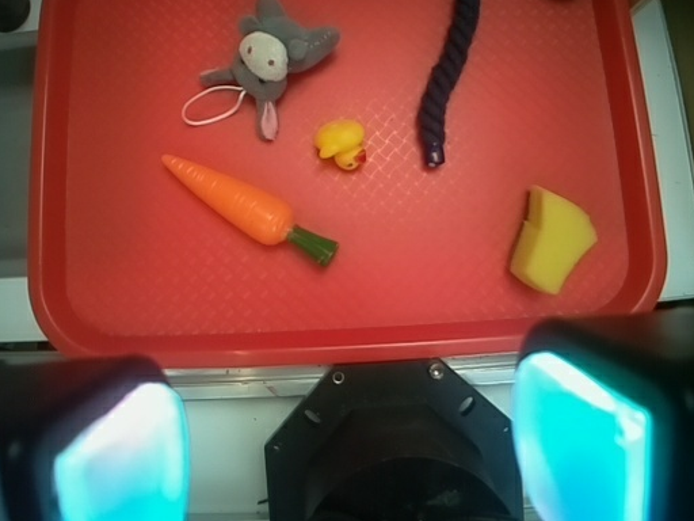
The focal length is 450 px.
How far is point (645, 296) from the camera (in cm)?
26.4
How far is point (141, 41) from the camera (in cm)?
29.4
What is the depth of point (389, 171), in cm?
28.5
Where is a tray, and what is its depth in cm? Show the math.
Pixel: (349, 310)
Edges: (33, 153), (647, 121)
Apparent size = √((647 − 33)² + (153 − 121)²) = 615 px
Real size ≈ 39.1 cm
Distance from the camera = focal length × real size / apparent size = 450 × 39.1 / 615 = 28.6 cm
